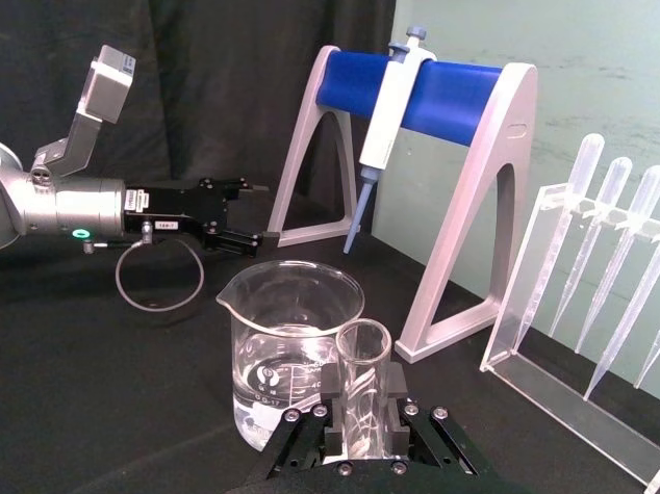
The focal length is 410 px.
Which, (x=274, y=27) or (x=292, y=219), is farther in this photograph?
(x=274, y=27)

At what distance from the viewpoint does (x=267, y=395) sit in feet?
0.878

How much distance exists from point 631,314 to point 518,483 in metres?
0.149

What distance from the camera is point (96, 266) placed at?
50.3cm

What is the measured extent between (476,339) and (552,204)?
0.609ft

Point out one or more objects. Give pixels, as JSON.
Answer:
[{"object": "beaker", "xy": [284, 346]}, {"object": "tube", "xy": [362, 357]}]

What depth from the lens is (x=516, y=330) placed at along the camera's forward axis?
38.4 centimetres

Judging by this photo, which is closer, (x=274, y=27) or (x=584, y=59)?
(x=584, y=59)

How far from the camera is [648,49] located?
56.0cm

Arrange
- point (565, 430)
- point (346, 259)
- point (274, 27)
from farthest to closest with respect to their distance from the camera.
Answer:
point (274, 27)
point (346, 259)
point (565, 430)

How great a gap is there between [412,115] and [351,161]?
0.208 m

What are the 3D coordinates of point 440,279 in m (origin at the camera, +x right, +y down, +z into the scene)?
(0.101, 0.030, 0.374)

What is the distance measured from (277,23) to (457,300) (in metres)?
0.629

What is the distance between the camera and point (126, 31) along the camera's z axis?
675 mm

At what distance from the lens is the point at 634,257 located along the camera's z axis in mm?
617

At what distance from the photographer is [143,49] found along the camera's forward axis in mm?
698

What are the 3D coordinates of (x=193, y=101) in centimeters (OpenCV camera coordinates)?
(-26.1, -27.8, 77.9)

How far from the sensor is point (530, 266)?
350mm
